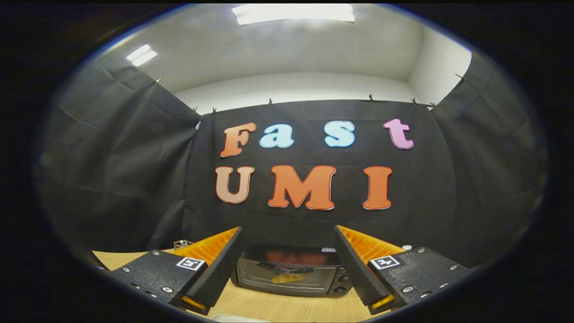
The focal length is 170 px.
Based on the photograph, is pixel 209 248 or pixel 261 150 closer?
pixel 209 248

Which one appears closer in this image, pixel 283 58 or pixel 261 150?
pixel 261 150

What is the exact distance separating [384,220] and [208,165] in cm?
118.4

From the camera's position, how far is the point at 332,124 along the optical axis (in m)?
1.030

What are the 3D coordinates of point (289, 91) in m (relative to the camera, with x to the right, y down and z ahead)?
(0.027, -1.067, 2.075)

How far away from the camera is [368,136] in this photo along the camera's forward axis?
943 mm

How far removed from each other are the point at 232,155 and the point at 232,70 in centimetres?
190.7

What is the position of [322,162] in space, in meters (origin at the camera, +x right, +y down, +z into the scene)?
(0.199, 0.006, 0.950)

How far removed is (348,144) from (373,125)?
9.24 inches

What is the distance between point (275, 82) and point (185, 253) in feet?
8.225

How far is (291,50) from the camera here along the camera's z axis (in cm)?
185.2

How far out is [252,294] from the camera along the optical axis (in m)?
0.342

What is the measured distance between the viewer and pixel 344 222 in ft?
2.617

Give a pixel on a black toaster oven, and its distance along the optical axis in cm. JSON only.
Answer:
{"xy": [290, 275], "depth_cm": 33.5}

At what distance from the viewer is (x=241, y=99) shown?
2120mm

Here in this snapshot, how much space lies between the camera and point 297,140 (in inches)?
41.11

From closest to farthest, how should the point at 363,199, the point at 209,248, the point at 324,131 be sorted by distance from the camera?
the point at 209,248 < the point at 363,199 < the point at 324,131

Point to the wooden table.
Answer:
(275,305)

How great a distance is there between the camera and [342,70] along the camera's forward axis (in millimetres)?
2142
